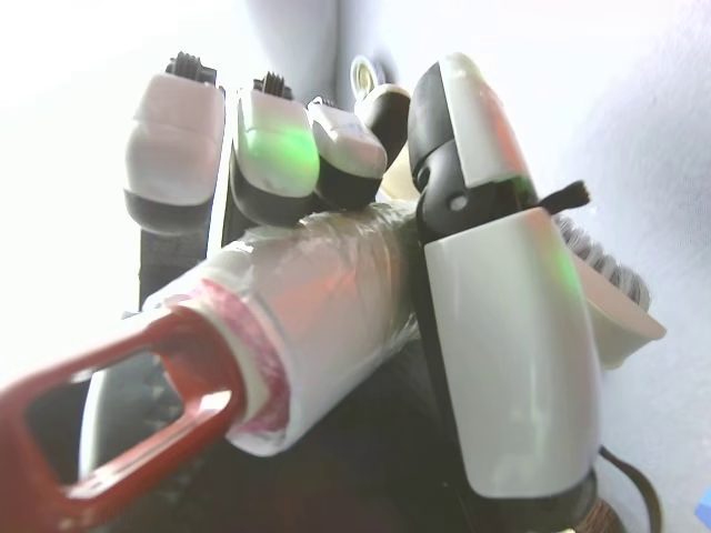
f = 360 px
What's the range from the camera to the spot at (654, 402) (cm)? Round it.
25 cm
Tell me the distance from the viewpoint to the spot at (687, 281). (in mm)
202 mm
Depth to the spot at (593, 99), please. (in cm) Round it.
21 cm
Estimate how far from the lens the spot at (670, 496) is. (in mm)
268 mm
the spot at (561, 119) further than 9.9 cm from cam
yep
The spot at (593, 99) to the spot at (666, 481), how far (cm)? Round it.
30 cm
